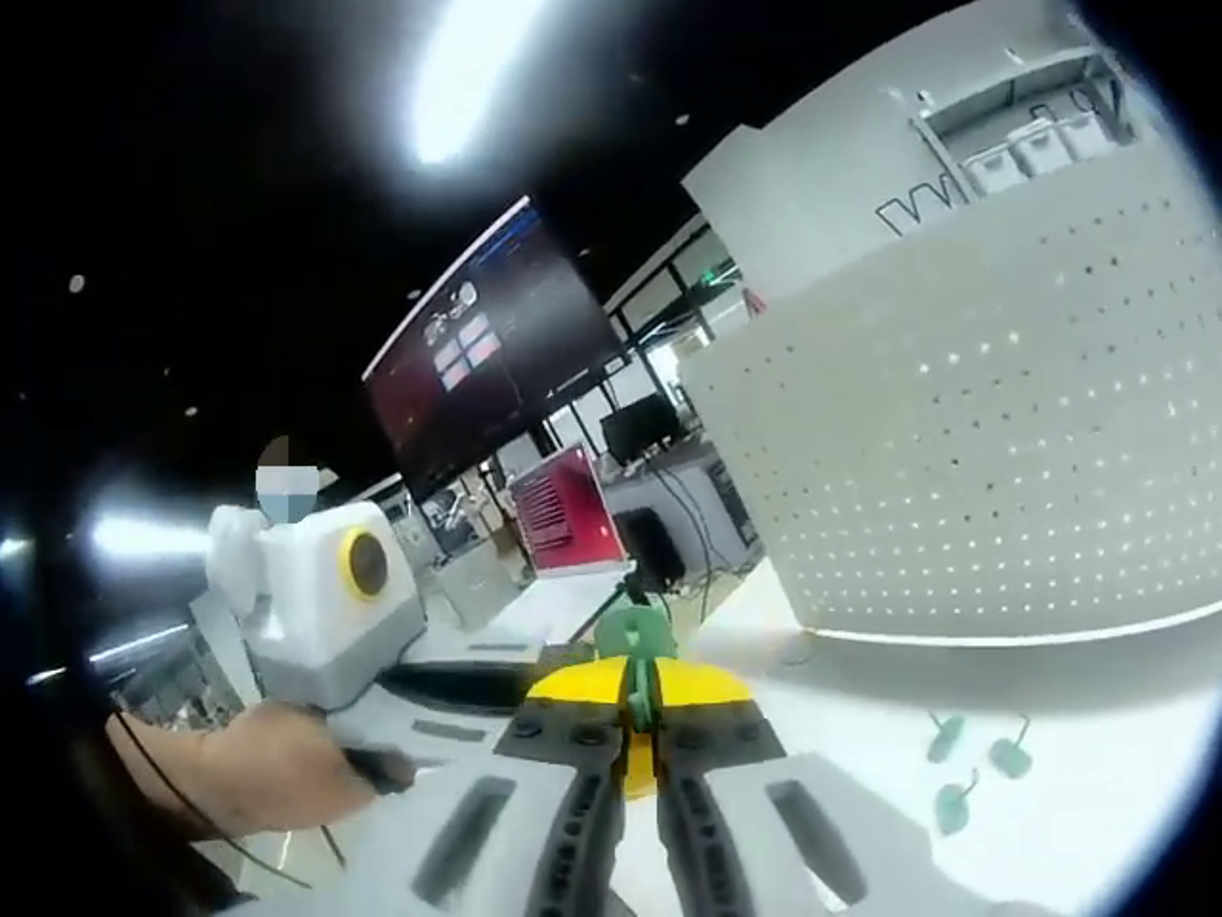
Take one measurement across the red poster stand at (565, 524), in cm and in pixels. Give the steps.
Actual span ~ 23.1 cm
Edge pixels: (541, 462), (583, 567)
Span in pixels = sqrt((583 - 541)**2 + (567 - 462)**2) = 113 px
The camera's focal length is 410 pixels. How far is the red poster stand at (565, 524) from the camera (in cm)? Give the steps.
Distance = focal length * actual span / span in pixels = 410 * 23.1 / 113 = 83.8 cm
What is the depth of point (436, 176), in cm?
156.2
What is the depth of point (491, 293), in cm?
62.3
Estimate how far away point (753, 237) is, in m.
2.476
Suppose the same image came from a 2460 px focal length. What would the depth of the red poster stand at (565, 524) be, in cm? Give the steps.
Distance = focal length * actual span / span in pixels = 2460 * 23.1 / 113 = 502.9 cm
